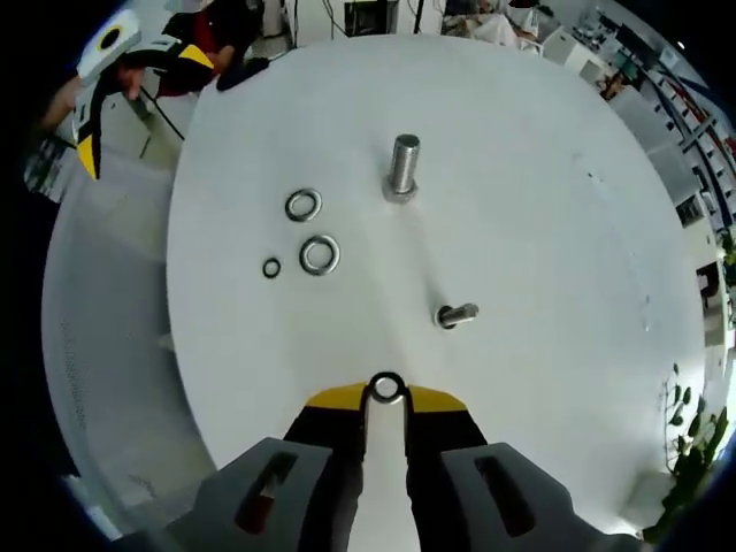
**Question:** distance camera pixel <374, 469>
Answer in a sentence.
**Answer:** I'd say 158 mm.

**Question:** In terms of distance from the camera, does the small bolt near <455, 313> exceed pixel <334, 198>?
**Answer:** no

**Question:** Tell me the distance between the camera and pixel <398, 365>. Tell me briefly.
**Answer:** Estimated at 181 mm.

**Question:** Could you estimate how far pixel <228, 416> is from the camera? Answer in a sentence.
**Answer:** I'd say 164 mm.

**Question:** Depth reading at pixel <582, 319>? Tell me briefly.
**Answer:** Maybe 190 mm.

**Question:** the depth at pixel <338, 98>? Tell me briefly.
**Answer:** Roughly 256 mm.

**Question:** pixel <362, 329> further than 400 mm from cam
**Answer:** no

